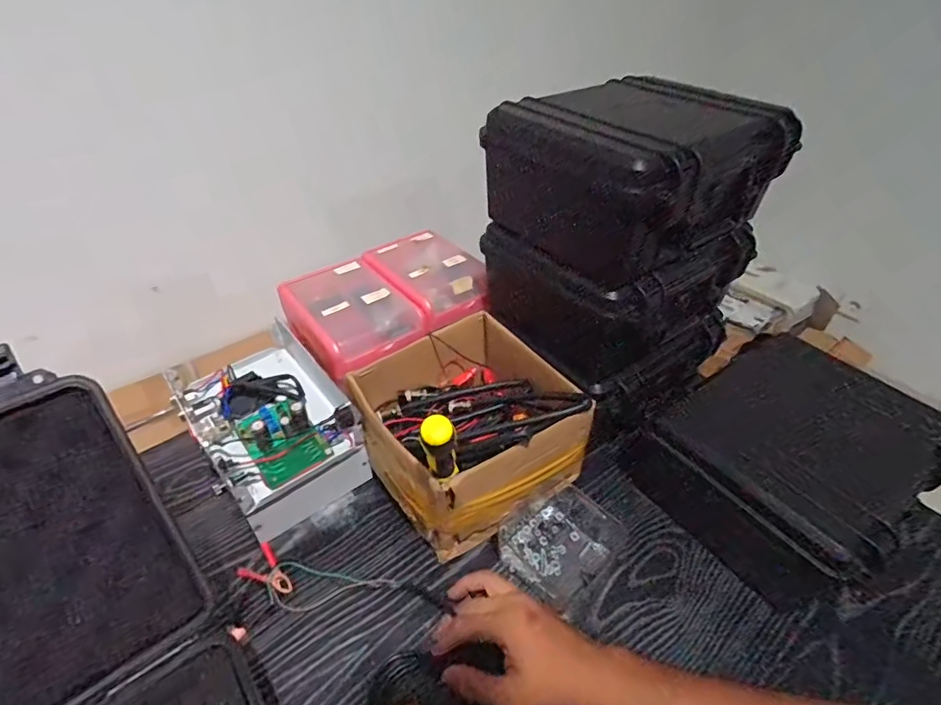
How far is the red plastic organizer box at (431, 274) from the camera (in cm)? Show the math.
Endpoints: (361, 256), (486, 307)
True span: about 19.5 cm
Apparent span = sqrt((486 - 361)^2 + (307 - 256)^2) = 135 px
Focal length: about 490 px
Depth = focal length * true span / apparent span = 490 * 19.5 / 135 = 70.8 cm
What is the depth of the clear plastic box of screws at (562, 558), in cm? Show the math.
Endpoints: (519, 508), (600, 573)
True span: about 11.4 cm
Apparent span = sqrt((600 - 519)^2 + (573 - 508)^2) = 104 px
Depth = focal length * true span / apparent span = 490 * 11.4 / 104 = 53.7 cm
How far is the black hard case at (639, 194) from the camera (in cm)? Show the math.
Endpoints: (488, 210), (801, 143)
True span: about 34.5 cm
Apparent span = sqrt((801 - 488)^2 + (210 - 143)^2) = 320 px
Depth = focal length * true span / apparent span = 490 * 34.5 / 320 = 52.8 cm
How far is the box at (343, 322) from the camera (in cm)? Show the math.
Endpoints: (280, 284), (343, 386)
True span: about 15.8 cm
Apparent span = sqrt((343 - 280)^2 + (386 - 284)^2) = 120 px
Depth = focal length * true span / apparent span = 490 * 15.8 / 120 = 64.5 cm
